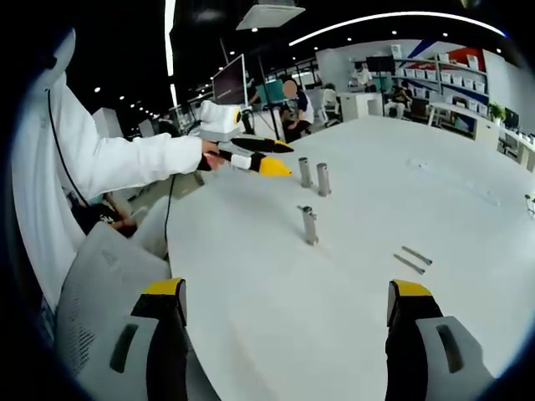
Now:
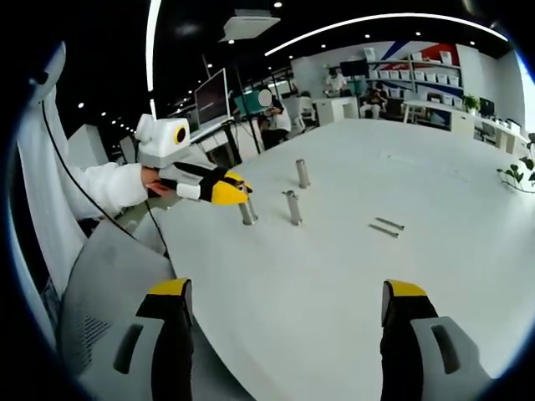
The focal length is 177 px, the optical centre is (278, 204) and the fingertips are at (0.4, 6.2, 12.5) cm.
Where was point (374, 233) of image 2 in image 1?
[399, 266]
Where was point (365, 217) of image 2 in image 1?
[389, 244]
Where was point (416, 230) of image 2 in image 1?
[443, 267]
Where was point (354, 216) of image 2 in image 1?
[376, 240]
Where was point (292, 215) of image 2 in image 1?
[308, 233]
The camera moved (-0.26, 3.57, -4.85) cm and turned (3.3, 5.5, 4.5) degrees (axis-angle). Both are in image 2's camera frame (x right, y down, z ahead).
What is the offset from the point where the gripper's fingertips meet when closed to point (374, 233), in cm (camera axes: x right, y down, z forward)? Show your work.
Match in image 1: (399, 266)
Lens distortion: too large to triangulate
Estimated depth ≈ 24.0 cm
Right of the camera ≈ 14.8 cm
Down from the camera ≈ 4.5 cm
Offset = (right, down, depth) - fingertips = (14.8, 4.5, 24.0) - (0.4, 6.2, 12.5) = (14.4, -1.7, 11.5) cm
Would closing now pinch that exact spot? no
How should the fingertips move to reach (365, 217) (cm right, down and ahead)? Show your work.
Match in image 1: (389, 244)
Lens distortion: too large to triangulate
Estimated depth ≈ 27.3 cm
Right of the camera ≈ 14.8 cm
Down from the camera ≈ 2.2 cm
Offset = (right, down, depth) - fingertips = (14.8, 2.2, 27.3) - (0.4, 6.2, 12.5) = (14.4, -4.0, 14.8) cm
Would closing now pinch that exact spot? no
